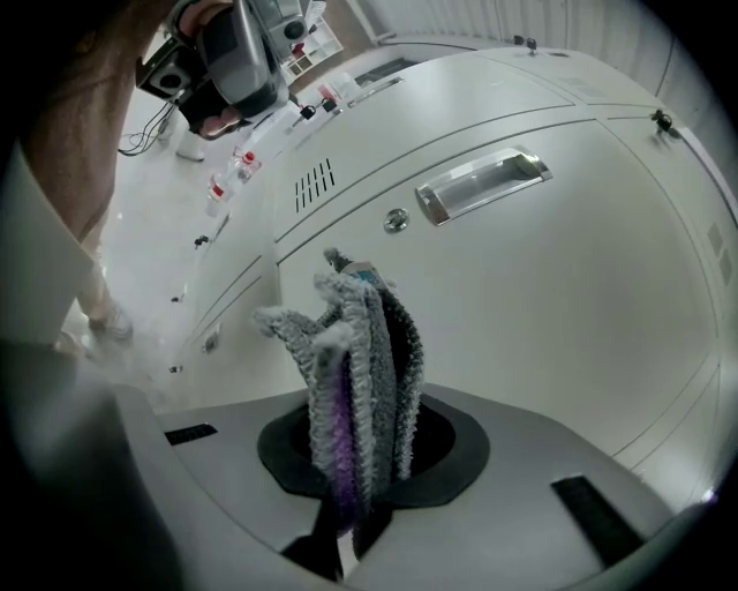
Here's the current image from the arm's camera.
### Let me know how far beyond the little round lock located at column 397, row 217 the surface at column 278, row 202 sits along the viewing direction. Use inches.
Around 4 inches

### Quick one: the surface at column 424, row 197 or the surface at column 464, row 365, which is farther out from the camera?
The surface at column 424, row 197

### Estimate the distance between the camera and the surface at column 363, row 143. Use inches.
Around 7 inches

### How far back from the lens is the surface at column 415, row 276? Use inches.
Around 5 inches

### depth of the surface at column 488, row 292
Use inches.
Around 4 inches

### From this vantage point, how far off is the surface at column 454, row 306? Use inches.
Around 4 inches

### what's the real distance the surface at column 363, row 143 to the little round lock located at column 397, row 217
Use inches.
Around 5 inches

